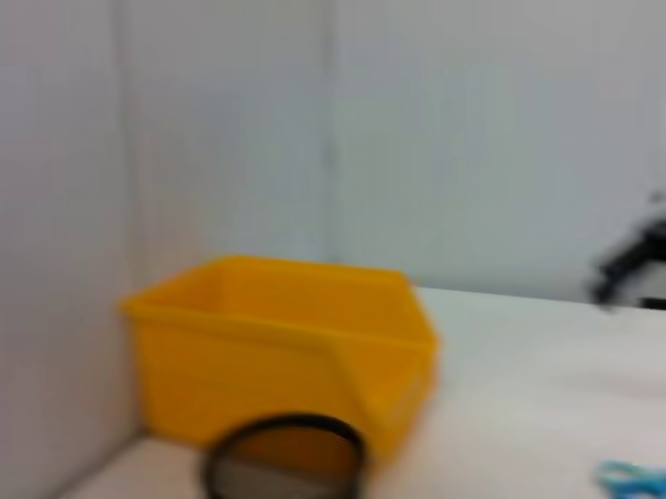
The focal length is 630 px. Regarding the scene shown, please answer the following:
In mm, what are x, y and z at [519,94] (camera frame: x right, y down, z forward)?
(233, -191, 768)

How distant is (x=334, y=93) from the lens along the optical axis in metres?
0.84

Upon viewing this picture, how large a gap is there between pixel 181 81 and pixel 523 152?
0.44 m

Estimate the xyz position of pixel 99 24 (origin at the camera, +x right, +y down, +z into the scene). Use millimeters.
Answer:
(-156, -158, 442)

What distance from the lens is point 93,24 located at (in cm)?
43.7

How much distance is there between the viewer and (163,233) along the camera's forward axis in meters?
0.53

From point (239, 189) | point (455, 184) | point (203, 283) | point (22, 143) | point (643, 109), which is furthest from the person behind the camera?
point (455, 184)

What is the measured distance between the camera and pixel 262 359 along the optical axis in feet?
1.47

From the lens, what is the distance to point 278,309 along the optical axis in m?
0.58

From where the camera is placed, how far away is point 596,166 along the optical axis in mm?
761

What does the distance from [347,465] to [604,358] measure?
0.39 m

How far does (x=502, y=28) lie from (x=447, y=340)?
37.5cm

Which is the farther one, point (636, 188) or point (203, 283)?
point (636, 188)

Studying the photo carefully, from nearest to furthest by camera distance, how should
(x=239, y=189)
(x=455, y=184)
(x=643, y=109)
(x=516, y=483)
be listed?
(x=516, y=483), (x=239, y=189), (x=643, y=109), (x=455, y=184)

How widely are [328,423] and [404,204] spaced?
54.4cm

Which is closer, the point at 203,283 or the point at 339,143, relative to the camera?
the point at 203,283

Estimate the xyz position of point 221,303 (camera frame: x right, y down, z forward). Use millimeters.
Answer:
(-99, 48, 598)

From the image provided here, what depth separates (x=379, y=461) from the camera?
0.48 metres

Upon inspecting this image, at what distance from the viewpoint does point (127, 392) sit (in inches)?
20.04

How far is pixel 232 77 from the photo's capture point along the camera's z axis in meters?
0.61

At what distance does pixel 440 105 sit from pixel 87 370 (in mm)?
537

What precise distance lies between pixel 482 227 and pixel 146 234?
46.9cm
